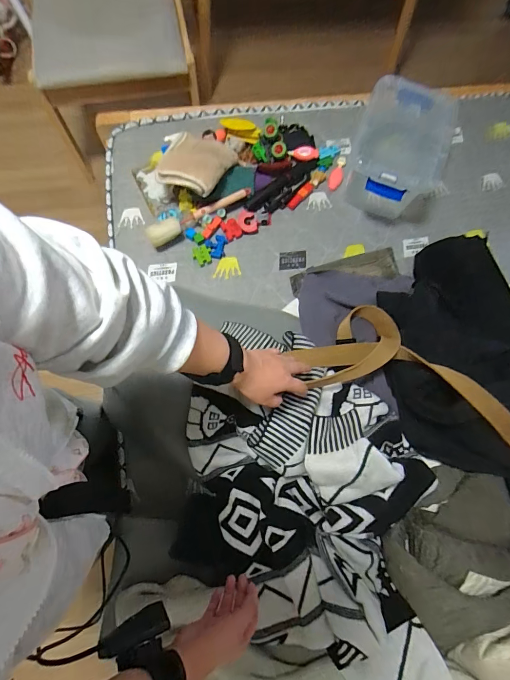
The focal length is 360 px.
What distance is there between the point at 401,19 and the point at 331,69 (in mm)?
312

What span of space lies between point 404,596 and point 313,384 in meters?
0.34

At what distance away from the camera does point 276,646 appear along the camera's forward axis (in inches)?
21.76

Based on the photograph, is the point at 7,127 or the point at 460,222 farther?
the point at 7,127

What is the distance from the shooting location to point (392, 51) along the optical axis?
1.54 metres

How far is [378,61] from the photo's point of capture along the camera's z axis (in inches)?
61.65

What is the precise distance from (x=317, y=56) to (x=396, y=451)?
1794 mm

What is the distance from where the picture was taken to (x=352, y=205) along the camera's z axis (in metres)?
0.93

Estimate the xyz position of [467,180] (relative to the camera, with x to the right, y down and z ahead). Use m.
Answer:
(0.549, -0.412, 0.928)

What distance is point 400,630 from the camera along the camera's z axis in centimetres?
52.7

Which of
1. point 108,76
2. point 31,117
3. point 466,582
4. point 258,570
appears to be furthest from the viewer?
point 31,117

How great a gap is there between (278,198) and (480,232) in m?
0.51

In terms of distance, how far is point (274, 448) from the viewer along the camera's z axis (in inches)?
22.97

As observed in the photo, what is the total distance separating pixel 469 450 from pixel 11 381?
0.66m

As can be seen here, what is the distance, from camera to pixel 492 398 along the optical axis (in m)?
0.58

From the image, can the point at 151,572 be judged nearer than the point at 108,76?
Yes

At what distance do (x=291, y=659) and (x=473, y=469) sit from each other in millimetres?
418

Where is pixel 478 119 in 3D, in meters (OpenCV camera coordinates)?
(0.604, -0.595, 0.971)

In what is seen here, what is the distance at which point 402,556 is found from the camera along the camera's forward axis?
0.55m

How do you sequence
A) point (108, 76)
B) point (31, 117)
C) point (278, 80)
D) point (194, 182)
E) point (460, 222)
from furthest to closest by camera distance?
1. point (278, 80)
2. point (31, 117)
3. point (108, 76)
4. point (460, 222)
5. point (194, 182)

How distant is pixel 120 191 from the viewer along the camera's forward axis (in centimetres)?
95.0

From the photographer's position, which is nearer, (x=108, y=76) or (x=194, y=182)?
(x=194, y=182)

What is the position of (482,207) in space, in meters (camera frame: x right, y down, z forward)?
(0.580, -0.337, 0.914)
